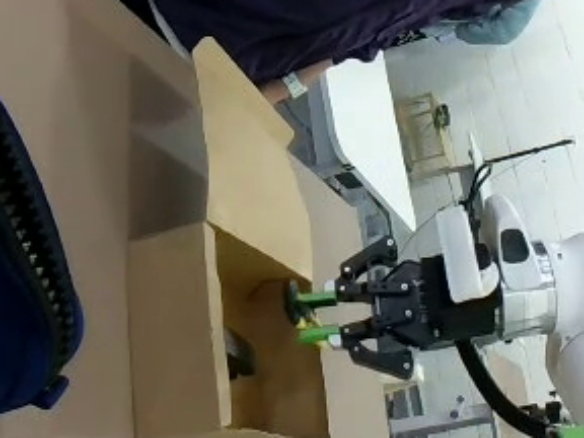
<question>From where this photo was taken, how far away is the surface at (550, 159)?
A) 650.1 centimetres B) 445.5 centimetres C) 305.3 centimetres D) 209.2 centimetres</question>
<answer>B</answer>
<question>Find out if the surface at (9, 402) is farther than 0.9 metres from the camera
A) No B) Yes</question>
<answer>A</answer>
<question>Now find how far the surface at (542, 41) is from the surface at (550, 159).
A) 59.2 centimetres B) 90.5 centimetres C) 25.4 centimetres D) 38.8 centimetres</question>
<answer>B</answer>
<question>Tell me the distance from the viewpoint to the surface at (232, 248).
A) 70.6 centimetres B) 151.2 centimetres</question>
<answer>A</answer>
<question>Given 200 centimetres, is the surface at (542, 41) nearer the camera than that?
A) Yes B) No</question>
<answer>B</answer>
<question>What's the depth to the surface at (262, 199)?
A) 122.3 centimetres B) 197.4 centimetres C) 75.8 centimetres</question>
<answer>C</answer>
